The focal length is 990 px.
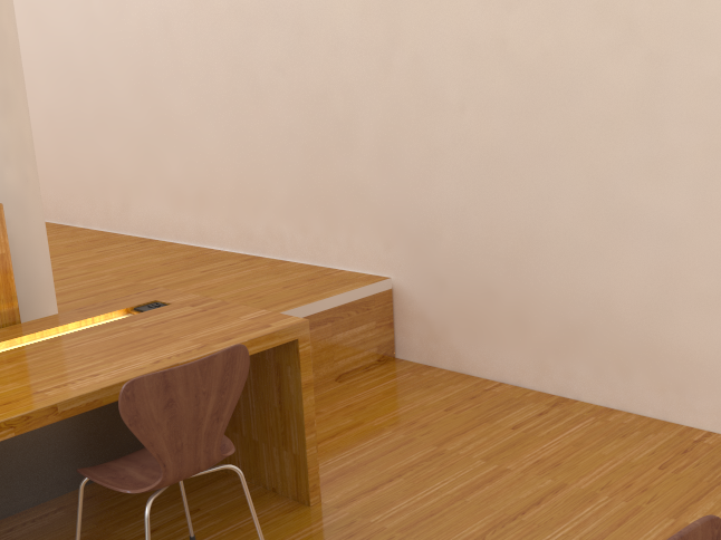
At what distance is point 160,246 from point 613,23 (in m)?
2.84

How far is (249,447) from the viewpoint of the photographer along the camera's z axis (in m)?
3.23

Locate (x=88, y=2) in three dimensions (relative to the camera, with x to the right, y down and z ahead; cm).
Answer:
(-152, -149, 558)

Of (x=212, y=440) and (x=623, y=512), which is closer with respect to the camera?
(x=212, y=440)

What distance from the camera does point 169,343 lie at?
280 cm

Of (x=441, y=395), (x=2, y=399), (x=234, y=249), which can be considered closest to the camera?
(x=2, y=399)

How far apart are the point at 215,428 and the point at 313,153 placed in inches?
92.6

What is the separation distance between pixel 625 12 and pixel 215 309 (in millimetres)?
1706

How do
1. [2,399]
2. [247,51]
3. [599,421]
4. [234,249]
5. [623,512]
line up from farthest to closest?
[234,249]
[247,51]
[599,421]
[623,512]
[2,399]

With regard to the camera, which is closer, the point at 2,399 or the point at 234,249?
the point at 2,399

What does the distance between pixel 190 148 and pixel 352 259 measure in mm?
1225

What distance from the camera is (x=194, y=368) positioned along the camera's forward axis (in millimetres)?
2338

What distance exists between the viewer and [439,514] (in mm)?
2985

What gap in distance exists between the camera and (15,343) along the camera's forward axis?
2935 mm

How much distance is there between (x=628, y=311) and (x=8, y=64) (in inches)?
93.8

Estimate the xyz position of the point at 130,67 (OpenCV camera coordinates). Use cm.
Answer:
(-126, -110, 544)

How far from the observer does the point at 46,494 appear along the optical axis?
319cm

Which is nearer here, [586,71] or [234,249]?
[586,71]

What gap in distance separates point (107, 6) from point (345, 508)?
351 cm

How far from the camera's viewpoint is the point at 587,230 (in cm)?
370

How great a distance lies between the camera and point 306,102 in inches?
180

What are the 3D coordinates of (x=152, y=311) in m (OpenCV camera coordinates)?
(-0.67, 0.13, 3.15)

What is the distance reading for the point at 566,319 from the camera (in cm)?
384
